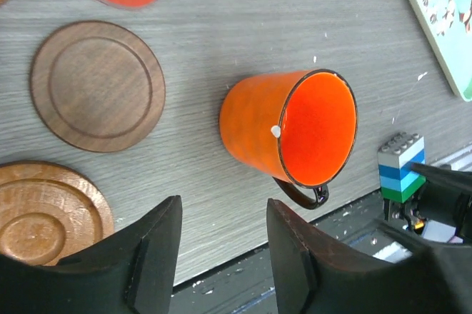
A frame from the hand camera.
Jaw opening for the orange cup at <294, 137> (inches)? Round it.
4 in.
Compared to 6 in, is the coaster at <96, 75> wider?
No.
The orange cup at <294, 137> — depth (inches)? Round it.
11 in.
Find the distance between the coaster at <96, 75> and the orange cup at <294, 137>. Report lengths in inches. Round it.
7 in.
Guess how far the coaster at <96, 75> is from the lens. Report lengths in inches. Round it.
8 in.
